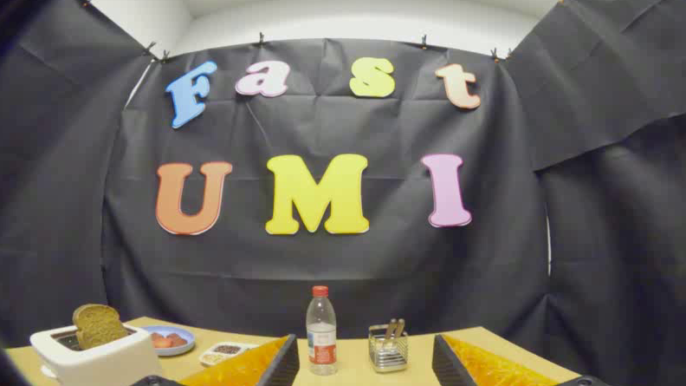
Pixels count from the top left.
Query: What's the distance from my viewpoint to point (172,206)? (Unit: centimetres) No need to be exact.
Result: 93
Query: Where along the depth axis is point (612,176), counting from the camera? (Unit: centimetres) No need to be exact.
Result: 57
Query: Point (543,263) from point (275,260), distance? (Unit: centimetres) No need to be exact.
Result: 104
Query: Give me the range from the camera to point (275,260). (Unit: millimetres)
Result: 909
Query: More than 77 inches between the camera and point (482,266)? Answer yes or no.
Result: No
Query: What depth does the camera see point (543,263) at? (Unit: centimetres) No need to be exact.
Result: 88
